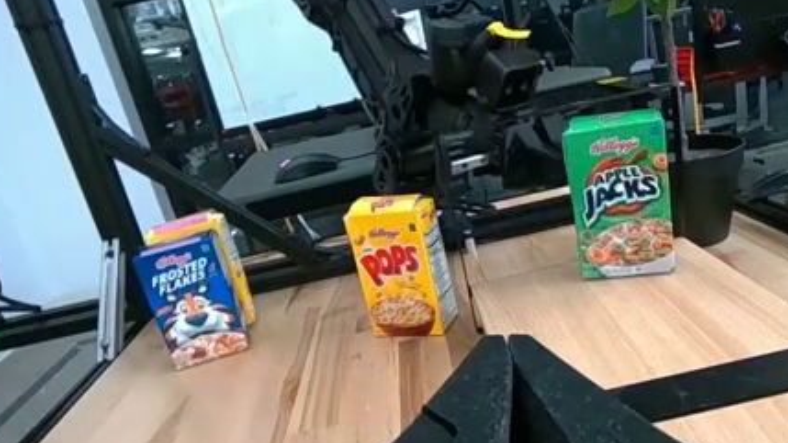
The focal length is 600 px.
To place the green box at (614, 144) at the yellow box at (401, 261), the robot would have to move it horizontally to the left in the image.
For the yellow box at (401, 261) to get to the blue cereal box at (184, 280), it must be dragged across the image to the left.
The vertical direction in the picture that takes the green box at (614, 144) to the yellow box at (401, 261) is down.
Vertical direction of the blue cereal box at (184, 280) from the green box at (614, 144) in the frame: down
